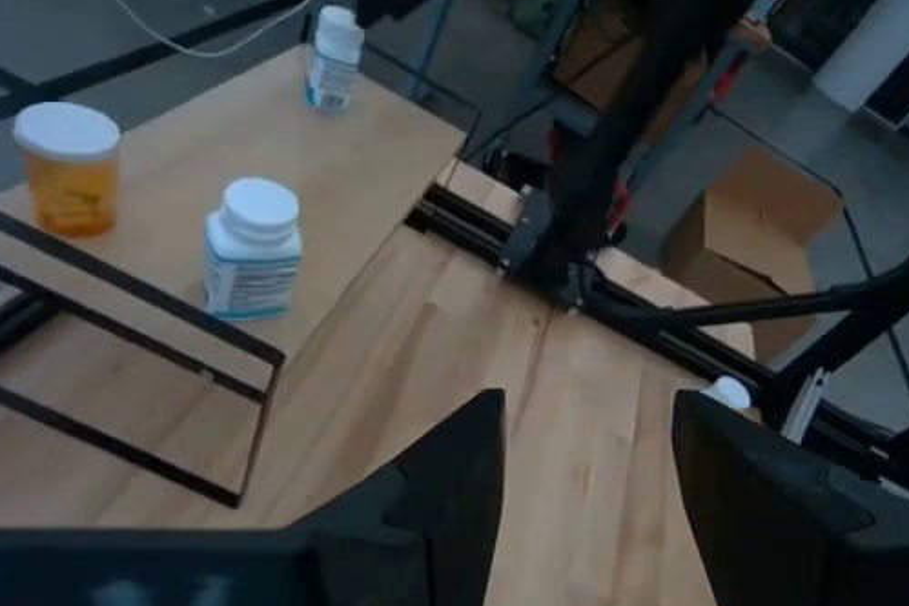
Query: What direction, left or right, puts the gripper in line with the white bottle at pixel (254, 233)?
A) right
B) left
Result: B)
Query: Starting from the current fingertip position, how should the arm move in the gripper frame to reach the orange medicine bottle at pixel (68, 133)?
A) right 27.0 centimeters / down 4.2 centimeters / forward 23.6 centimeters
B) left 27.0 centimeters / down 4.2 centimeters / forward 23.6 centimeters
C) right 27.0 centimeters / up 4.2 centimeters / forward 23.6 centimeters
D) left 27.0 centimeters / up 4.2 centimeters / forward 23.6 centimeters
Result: D)
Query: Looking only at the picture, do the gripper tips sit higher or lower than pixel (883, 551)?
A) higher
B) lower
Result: A)
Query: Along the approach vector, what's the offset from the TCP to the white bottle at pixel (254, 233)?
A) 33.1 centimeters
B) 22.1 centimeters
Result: B)
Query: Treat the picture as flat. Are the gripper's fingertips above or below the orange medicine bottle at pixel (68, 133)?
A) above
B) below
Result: B)
